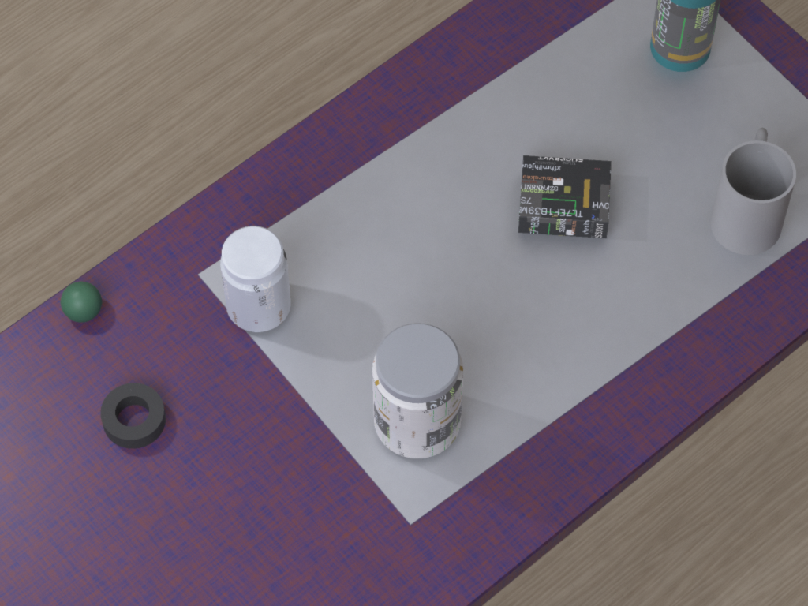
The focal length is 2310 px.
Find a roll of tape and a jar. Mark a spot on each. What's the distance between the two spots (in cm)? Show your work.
Roll of tape: at (127, 399), depth: about 217.8 cm
Jar: at (256, 278), depth: about 213.5 cm
Offset across the image: about 16.8 cm
Depth offset = 217.8 - 213.5 = 4.3 cm
Straight-line distance = sqrt(offset across the image^2 + depth offset^2) = sqrt(16.8^2 + 4.3^2) = 17.3 cm
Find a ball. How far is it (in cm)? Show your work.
Location: (81, 301)
Edges: (61, 302), (101, 302)
Size in the image = 101 - 61 = 40 px
Physical size: about 3.8 cm
Depth = focal length * physical size / size in the image = 2310 * 3.8 / 40 = 219.4 cm
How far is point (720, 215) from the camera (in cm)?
223.7
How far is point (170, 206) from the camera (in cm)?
335.0
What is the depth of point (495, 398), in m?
2.191
